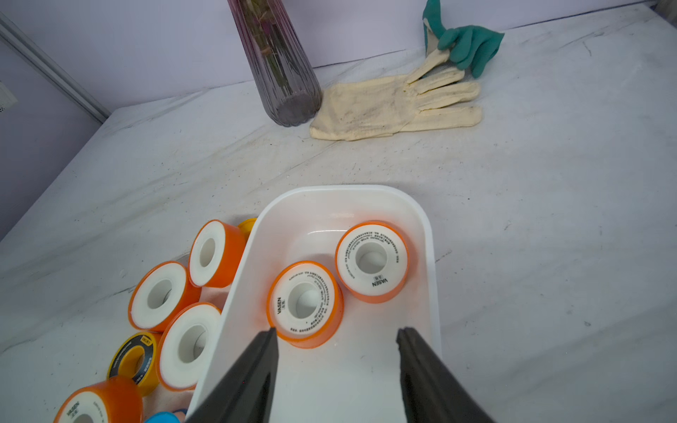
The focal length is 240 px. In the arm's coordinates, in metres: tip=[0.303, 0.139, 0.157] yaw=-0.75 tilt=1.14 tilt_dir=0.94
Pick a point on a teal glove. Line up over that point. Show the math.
Teal glove: at (473, 40)
Going straight down, the gripper lands at: (376, 374)
Offset right in the picture ~ 0.183 m
Offset up in the picture ~ 0.363 m
Picture right, in the arm's axes = (cos(yaw), sin(yaw)) = (cos(-0.75), sin(-0.75)) = (0.732, -0.682)
Picture up, in the arm's axes = (-sin(yaw), cos(yaw)) = (0.682, 0.732)
Move = offset right * picture right + offset up * picture up = 0.183 * (0.732, -0.682) + 0.363 * (0.682, 0.732) = (0.382, 0.141) m
Target = tip + move = (0.303, 0.139) + (0.382, 0.141) = (0.685, 0.280) m
Distance to move = sqrt(0.382**2 + 0.141**2) = 0.407 m
Already lined up (within 0.02 m)? 0.407 >= 0.02, so no
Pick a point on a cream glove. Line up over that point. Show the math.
Cream glove: at (384, 106)
Going straight down, the gripper lands at: (376, 374)
Offset right in the picture ~ 0.049 m
Offset up in the picture ~ 0.322 m
Picture right, in the arm's axes = (cos(yaw), sin(yaw)) = (cos(-0.75), sin(-0.75)) = (0.732, -0.682)
Picture up, in the arm's axes = (-sin(yaw), cos(yaw)) = (0.682, 0.732)
Move = offset right * picture right + offset up * picture up = 0.049 * (0.732, -0.682) + 0.322 * (0.682, 0.732) = (0.255, 0.202) m
Target = tip + move = (0.303, 0.139) + (0.255, 0.202) = (0.558, 0.341) m
Distance to move = sqrt(0.255**2 + 0.202**2) = 0.325 m
Already lined up (within 0.02 m)? 0.325 >= 0.02, so no
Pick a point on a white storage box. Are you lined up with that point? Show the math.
White storage box: at (341, 189)
Going straight down, the gripper lands at: (376, 374)
Offset right in the picture ~ -0.011 m
Offset up in the picture ~ 0.137 m
Picture right, in the arm's axes = (cos(yaw), sin(yaw)) = (cos(-0.75), sin(-0.75)) = (0.732, -0.682)
Picture up, in the arm's axes = (-sin(yaw), cos(yaw)) = (0.682, 0.732)
Move = offset right * picture right + offset up * picture up = -0.011 * (0.732, -0.682) + 0.137 * (0.682, 0.732) = (0.085, 0.108) m
Target = tip + move = (0.303, 0.139) + (0.085, 0.108) = (0.388, 0.247) m
Distance to move = sqrt(0.085**2 + 0.108**2) = 0.137 m
Lined up (within 0.02 m)? 0.137 >= 0.02, so no
